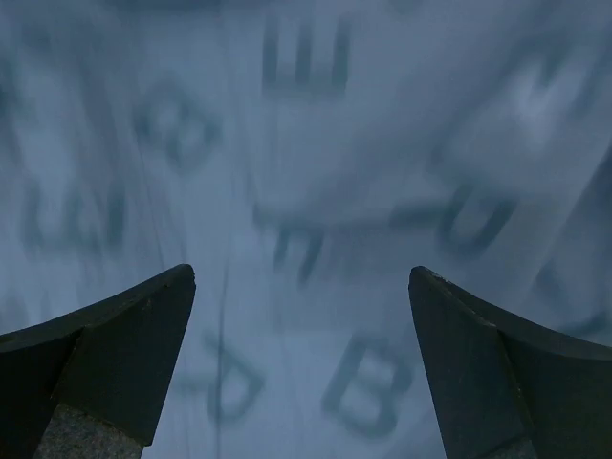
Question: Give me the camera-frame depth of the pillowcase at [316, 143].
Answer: 24.6 cm

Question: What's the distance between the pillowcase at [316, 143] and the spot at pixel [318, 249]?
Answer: 6.9 cm

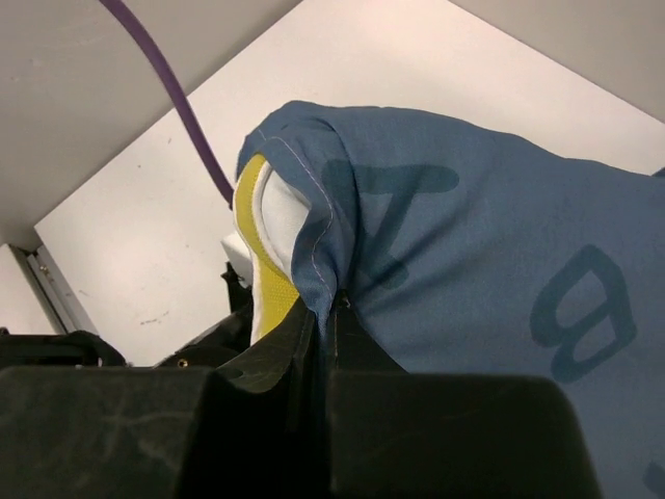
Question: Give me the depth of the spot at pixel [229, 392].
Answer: 3.8 cm

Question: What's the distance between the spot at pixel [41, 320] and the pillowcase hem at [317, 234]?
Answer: 58.7 cm

